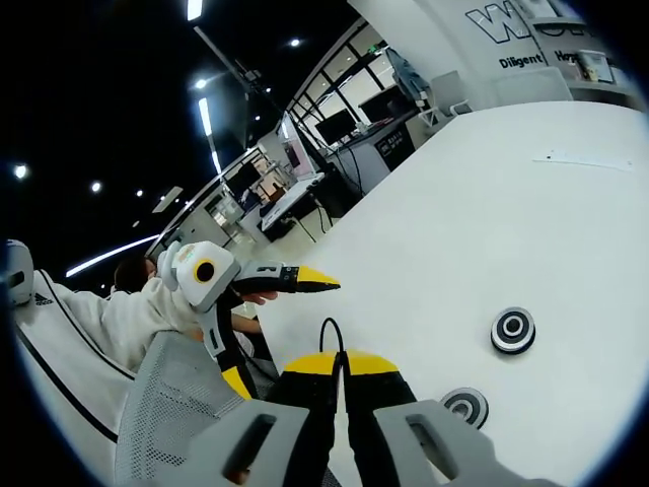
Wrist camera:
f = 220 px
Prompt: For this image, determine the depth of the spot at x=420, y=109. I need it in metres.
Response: approx. 1.81 metres

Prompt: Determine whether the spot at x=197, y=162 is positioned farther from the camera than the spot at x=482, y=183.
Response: yes

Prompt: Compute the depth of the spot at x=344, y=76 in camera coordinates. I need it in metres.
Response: approx. 2.88 metres

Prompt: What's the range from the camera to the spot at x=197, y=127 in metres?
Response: approx. 2.66 metres

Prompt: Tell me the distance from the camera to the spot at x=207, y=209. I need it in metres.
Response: approx. 4.57 metres

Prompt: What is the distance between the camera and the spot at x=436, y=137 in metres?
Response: approx. 0.68 metres

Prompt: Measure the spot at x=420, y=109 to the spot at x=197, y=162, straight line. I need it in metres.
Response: approx. 4.31 metres

